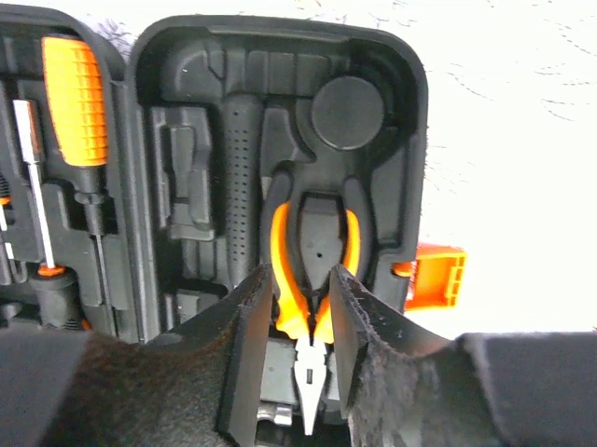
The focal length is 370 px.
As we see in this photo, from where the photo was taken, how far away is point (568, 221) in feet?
0.65

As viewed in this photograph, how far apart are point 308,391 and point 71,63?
0.22m

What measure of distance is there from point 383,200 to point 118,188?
13.8cm

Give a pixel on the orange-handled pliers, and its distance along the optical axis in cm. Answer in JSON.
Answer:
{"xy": [290, 291], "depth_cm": 20.2}

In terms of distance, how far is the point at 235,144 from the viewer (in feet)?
0.61

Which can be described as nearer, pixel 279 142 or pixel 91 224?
pixel 279 142

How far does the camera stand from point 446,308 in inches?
8.42

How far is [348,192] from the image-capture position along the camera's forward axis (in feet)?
0.62

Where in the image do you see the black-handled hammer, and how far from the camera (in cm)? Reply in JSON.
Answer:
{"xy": [241, 187], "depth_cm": 19.3}

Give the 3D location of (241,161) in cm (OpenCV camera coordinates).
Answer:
(-3.1, -3.4, 18.9)

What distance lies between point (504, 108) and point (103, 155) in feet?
0.70

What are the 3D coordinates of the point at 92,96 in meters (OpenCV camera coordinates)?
(-0.105, -0.066, 0.181)

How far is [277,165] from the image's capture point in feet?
0.62

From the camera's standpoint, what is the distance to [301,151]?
7.37 inches

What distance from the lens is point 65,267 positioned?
0.749ft

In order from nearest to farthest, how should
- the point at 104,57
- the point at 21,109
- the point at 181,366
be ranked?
1. the point at 181,366
2. the point at 104,57
3. the point at 21,109

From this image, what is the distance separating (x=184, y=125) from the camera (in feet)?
0.62

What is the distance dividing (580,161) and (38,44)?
0.949ft
